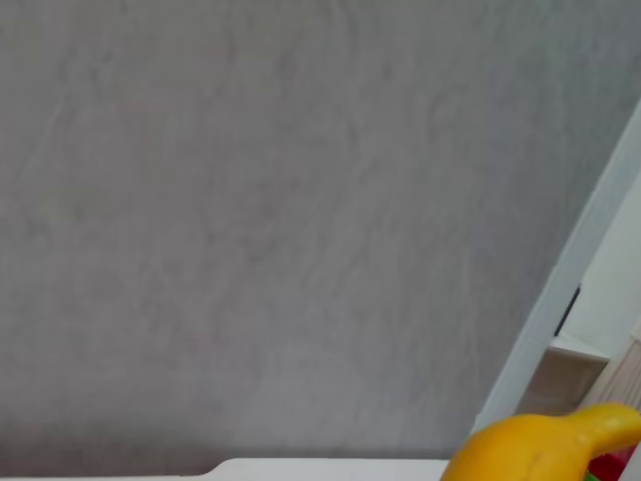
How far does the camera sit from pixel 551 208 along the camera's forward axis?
29.20 inches

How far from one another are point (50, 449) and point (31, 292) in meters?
0.133

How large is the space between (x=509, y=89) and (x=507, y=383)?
0.357 metres

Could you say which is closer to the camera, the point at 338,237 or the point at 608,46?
the point at 338,237

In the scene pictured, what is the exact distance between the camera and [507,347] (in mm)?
802

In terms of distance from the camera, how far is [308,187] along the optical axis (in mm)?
558

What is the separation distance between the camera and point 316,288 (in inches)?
23.83

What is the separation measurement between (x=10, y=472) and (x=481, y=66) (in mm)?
490

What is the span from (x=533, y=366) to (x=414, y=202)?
0.317 m

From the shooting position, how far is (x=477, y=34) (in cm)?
59.3

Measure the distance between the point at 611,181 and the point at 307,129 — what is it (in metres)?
0.401

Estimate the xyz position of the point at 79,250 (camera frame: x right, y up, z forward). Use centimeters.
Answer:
(-16.1, -0.7, 47.2)

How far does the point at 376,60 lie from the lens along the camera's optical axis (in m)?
0.547

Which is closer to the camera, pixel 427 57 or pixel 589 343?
pixel 427 57

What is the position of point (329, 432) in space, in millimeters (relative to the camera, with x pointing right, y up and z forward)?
(9, -189, 692)

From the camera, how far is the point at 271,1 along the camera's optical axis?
1.574 ft

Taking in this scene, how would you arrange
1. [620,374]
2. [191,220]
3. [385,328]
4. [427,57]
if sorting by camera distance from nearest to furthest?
[191,220], [427,57], [385,328], [620,374]

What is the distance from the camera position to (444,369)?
2.475 feet

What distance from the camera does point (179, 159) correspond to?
487 millimetres

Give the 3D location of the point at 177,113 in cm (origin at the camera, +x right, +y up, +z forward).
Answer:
(-9.5, 8.5, 47.2)

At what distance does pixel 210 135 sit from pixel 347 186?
0.136 metres

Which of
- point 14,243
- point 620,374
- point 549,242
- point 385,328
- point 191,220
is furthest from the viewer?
point 620,374
